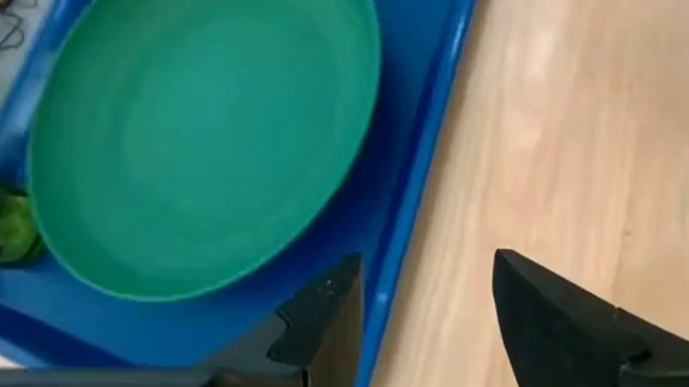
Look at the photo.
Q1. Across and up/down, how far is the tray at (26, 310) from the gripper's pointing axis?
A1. left by 10.6 in, down by 5.2 in

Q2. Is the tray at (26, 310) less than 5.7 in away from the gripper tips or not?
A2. nope

